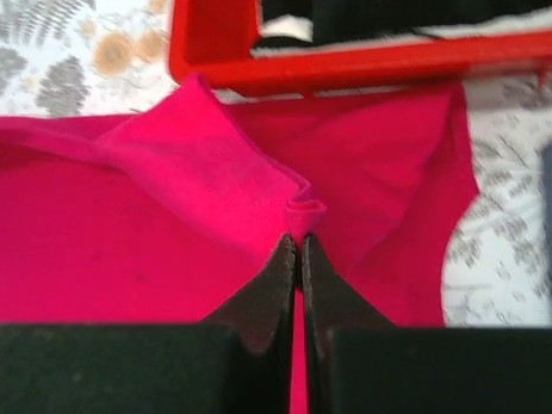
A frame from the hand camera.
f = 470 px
**Give me the range from the camera to the spot at [53, 155].
1. 411 millimetres
2. 280 millimetres**
1

**what is distance between the spot at [347, 131] and the spot at [18, 198]
1. 188 millimetres
2. 294 millimetres**
2

**What's the camera's distance to the spot at [18, 198]?
1. 191 millimetres
2. 417 millimetres**
2

**Say the depth of the spot at [28, 124].
1. 758 millimetres
2. 417 millimetres**
2

**Please tell me the depth of the spot at [17, 261] as seen from the camera.
1. 663 millimetres
2. 406 millimetres
3. 249 millimetres
4. 1082 millimetres**
2

**Please tell me the depth of the spot at [147, 362] as seen from the camera.
1. 22 millimetres
2. 34 millimetres**
2

**what depth is the spot at [347, 131] at
1. 309 millimetres
2. 209 millimetres
3. 680 millimetres
4. 459 millimetres**
1

